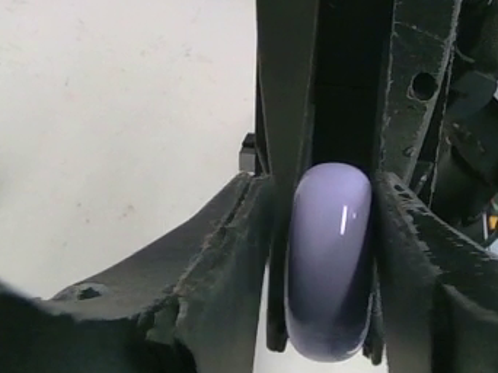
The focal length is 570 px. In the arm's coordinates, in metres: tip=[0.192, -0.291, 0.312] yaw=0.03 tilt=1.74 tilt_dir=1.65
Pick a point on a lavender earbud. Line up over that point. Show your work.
Lavender earbud: pixel (328, 267)
Where the gripper would land: (318, 185)
Gap right in the picture ≈ 0.001 m
Gap up in the picture ≈ -0.028 m
Picture right, in the arm's axes = (cos(yaw), sin(yaw)) = (cos(0.03), sin(0.03)) = (1.000, 0.030)
Picture up, in the arm's axes = (-sin(yaw), cos(yaw)) = (-0.030, 1.000)
Move = gap right × picture right + gap up × picture up = 0.001 × (1.000, 0.030) + (-0.028) × (-0.030, 1.000) = (0.002, -0.028) m
Target = tip + move = (0.192, -0.291) + (0.002, -0.028) = (0.194, -0.319) m
Length of the move = √(0.002² + (-0.028)²) = 0.028 m
Lined up before moving (within 0.02 m)? 0.028 ≥ 0.02, so no
